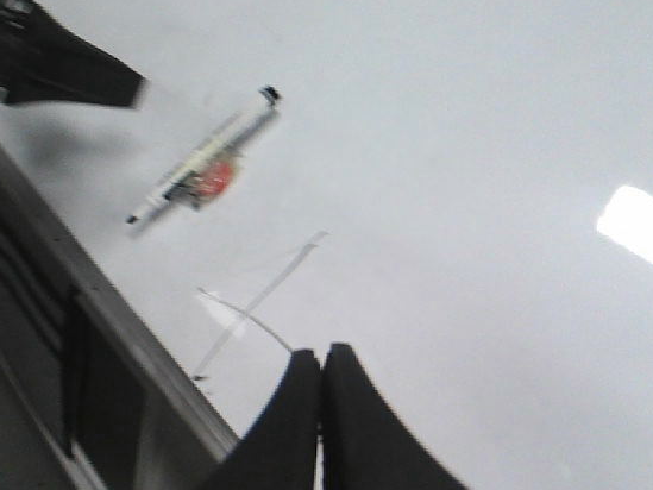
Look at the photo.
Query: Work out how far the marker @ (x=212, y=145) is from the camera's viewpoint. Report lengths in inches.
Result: Maybe 16.2 inches.
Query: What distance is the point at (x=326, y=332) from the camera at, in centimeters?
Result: The point at (x=326, y=332) sits about 36.0 centimeters away.
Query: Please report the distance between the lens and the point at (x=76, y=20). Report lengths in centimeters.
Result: About 54.4 centimeters.
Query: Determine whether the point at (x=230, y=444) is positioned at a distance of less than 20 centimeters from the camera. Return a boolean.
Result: False
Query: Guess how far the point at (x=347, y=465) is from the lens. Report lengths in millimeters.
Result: Estimated at 74 millimeters.
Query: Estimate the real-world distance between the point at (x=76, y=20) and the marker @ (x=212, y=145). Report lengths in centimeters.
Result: 24.4 centimeters or so.
